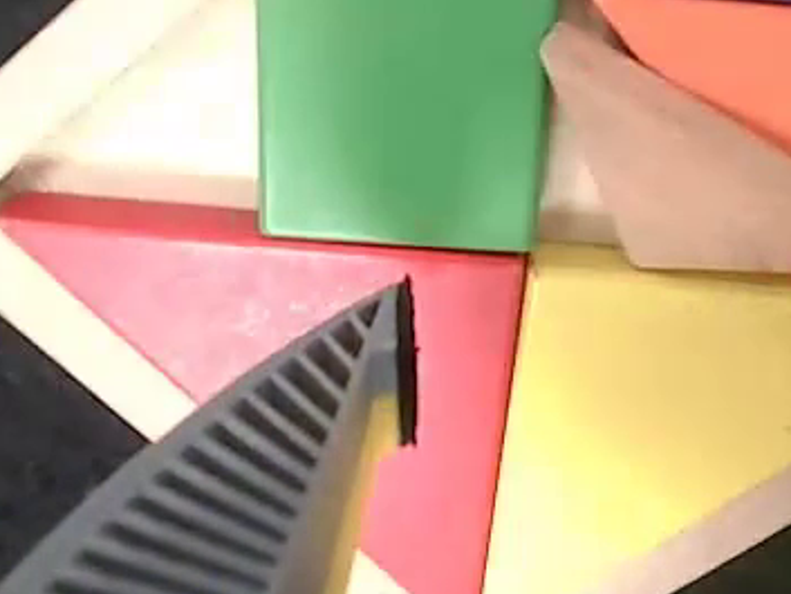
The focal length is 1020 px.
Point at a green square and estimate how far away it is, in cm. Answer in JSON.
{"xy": [399, 75], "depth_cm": 12.1}
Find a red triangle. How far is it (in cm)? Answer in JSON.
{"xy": [205, 292], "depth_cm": 13.1}
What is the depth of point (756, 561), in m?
0.153
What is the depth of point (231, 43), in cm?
12.1
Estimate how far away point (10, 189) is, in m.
0.130
